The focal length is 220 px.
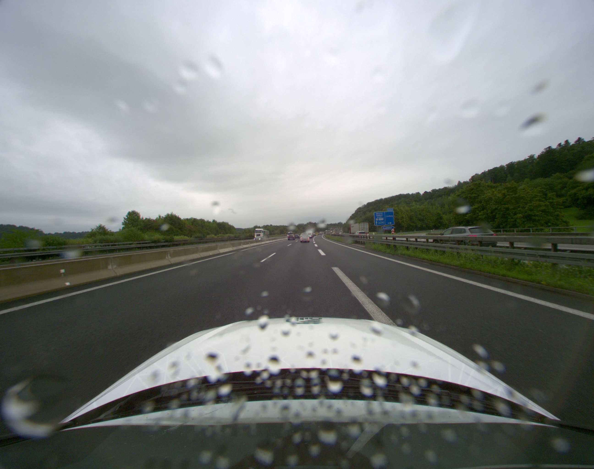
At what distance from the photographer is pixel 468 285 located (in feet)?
20.5

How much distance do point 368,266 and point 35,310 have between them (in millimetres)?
10399

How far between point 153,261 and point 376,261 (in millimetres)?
11456

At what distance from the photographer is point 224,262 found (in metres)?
13.0

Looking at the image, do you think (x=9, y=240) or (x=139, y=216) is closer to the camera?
(x=9, y=240)

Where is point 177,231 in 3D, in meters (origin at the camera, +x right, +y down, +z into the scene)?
(-44.45, -0.58, 79.61)

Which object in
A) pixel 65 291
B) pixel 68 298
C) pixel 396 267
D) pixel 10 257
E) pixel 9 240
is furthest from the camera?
pixel 9 240

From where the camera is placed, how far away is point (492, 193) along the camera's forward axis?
34054 mm

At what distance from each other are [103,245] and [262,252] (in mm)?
20074

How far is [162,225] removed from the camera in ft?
250

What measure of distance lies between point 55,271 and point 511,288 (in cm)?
1299

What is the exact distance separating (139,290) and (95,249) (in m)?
25.2

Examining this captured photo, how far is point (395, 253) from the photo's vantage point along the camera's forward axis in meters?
15.9

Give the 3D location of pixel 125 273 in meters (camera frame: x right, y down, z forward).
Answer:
(-7.17, 1.64, 9.08)

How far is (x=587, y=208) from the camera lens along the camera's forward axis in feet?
262

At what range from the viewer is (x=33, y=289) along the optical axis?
6036 millimetres

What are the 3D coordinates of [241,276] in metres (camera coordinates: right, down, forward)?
(-2.21, 1.59, 8.24)

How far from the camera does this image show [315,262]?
38.5 ft

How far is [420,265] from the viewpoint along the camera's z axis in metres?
10.2

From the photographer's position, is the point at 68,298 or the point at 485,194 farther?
the point at 485,194

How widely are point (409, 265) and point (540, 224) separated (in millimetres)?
29145

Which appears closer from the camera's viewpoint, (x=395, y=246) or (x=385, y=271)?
(x=385, y=271)

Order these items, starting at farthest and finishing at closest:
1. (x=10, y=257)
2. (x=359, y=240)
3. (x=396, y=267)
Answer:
(x=359, y=240) > (x=10, y=257) > (x=396, y=267)
